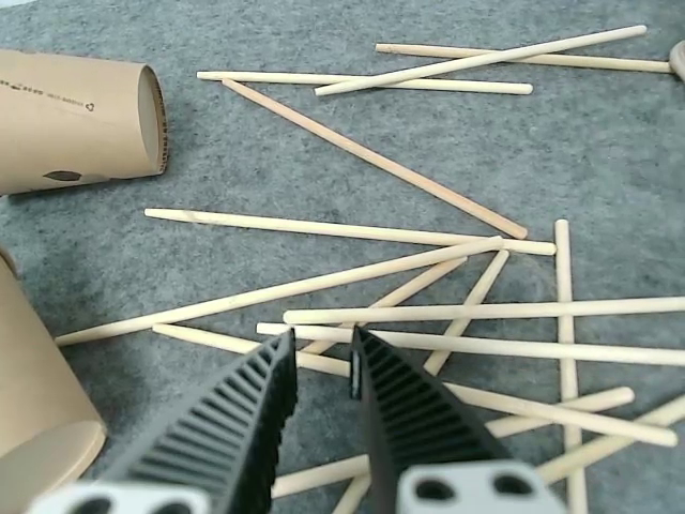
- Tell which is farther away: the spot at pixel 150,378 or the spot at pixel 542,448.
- the spot at pixel 150,378
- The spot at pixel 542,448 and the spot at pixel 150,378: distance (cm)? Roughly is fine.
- about 15 cm
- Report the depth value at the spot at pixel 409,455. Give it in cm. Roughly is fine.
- about 8 cm
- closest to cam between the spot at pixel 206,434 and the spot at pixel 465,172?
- the spot at pixel 206,434
